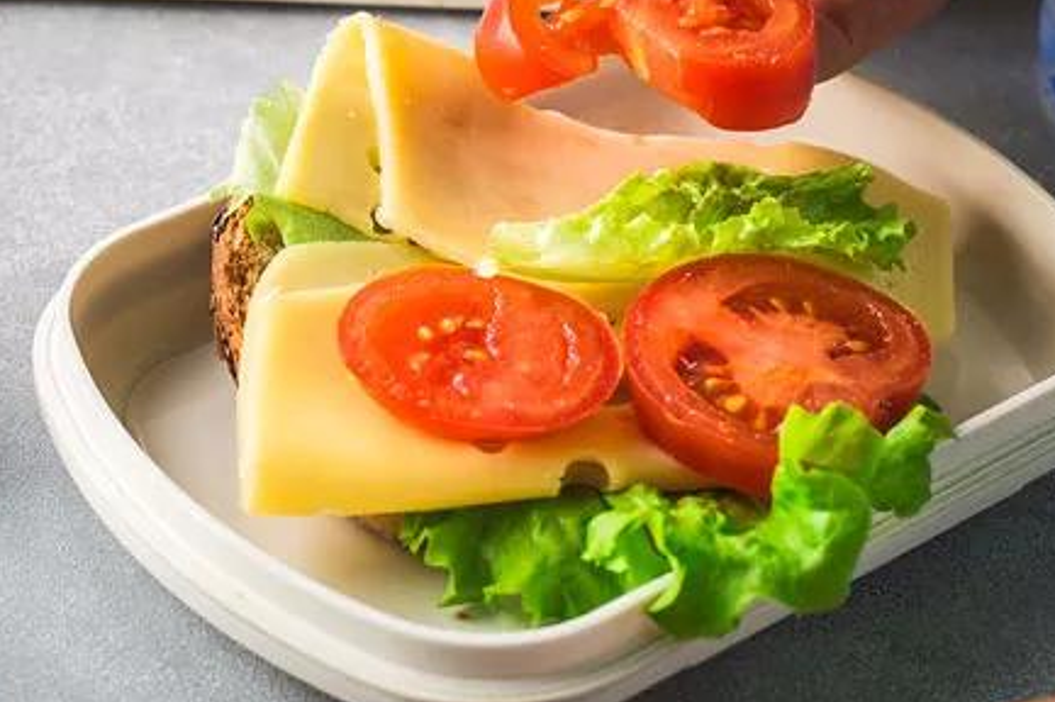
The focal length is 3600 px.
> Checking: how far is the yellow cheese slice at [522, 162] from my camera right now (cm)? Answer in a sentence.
Its depth is about 63.0 centimetres.
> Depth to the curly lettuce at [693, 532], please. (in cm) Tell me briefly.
Maybe 55.6 centimetres.
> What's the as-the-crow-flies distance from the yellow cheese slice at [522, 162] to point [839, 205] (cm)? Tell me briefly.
Close to 5.6 centimetres.
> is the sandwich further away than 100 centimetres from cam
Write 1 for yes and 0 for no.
0
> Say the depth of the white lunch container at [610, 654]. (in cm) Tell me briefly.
55.2 centimetres.
